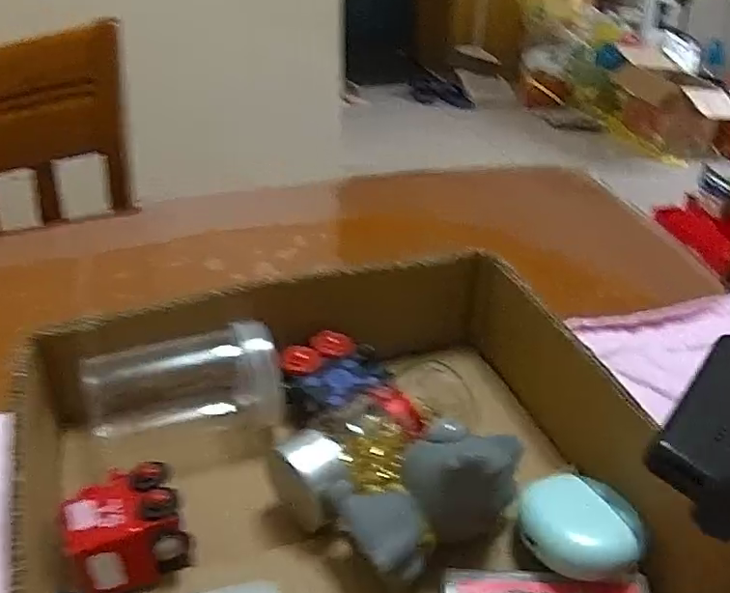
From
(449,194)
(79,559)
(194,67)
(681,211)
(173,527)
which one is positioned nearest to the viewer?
(79,559)

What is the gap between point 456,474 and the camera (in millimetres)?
256

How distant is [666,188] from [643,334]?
2494 millimetres

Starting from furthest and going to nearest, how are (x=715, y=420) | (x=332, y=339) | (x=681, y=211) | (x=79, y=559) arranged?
1. (x=681, y=211)
2. (x=332, y=339)
3. (x=79, y=559)
4. (x=715, y=420)

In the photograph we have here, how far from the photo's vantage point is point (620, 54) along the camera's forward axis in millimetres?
3137

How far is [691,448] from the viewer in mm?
176

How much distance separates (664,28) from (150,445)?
429.2 centimetres

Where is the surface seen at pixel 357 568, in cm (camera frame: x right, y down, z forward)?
(-0.2, 11.1, 28.1)

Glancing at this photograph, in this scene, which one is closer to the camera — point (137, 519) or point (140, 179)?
point (137, 519)

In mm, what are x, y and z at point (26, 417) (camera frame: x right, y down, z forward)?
(-145, 48, 281)

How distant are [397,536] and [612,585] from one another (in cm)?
9.3

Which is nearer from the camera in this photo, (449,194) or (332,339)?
(332,339)

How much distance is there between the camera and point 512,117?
328.4 cm

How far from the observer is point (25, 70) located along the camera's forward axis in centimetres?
72.0

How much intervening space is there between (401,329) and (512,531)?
0.141 m

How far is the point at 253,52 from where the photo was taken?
6.546 ft

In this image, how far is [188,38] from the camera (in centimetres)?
191.0

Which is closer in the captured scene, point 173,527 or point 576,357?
point 173,527

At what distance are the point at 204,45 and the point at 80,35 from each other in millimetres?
1288

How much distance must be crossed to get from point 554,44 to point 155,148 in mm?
2361

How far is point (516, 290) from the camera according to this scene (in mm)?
368

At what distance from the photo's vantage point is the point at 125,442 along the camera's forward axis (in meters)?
0.343

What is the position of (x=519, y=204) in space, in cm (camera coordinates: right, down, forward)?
(13.7, -8.4, 62.7)
